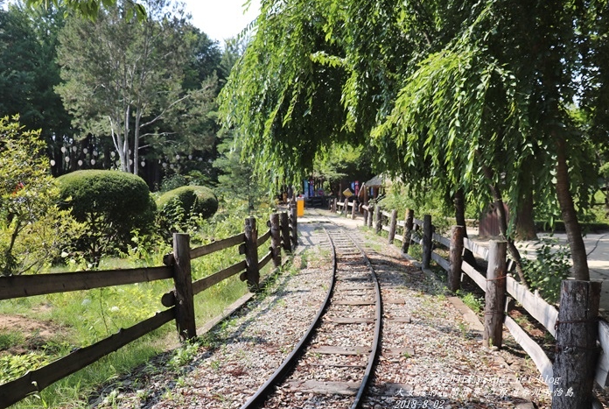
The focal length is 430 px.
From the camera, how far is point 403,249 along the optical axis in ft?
41.3

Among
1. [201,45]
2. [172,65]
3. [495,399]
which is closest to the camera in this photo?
[495,399]

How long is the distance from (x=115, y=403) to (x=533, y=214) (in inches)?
198

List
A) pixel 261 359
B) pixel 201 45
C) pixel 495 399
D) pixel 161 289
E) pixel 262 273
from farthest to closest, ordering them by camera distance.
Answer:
1. pixel 201 45
2. pixel 262 273
3. pixel 161 289
4. pixel 261 359
5. pixel 495 399

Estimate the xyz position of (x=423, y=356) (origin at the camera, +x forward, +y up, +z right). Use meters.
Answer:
(4.74, -1.66, 1.32)

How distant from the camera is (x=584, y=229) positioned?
5.81 meters

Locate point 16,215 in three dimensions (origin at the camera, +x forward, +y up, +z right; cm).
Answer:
(580, -14, -378)

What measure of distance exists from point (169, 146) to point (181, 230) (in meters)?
22.3

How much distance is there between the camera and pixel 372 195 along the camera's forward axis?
35.6m

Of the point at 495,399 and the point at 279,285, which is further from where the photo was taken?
the point at 279,285

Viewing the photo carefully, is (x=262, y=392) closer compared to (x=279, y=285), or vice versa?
(x=262, y=392)

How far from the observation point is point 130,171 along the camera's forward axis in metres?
31.1

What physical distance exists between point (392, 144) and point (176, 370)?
5710 millimetres

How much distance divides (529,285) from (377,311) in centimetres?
245

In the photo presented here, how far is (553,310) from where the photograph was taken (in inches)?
137

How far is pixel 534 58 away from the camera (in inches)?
182

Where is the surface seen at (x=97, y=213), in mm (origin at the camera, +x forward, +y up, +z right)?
(9198, -180, -4335)

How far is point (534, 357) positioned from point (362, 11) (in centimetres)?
508

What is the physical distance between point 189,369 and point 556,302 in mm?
5030

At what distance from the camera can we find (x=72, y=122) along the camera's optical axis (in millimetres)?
28738

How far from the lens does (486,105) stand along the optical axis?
4.30 meters

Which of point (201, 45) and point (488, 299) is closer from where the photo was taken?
point (488, 299)

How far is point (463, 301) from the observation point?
7.19 m
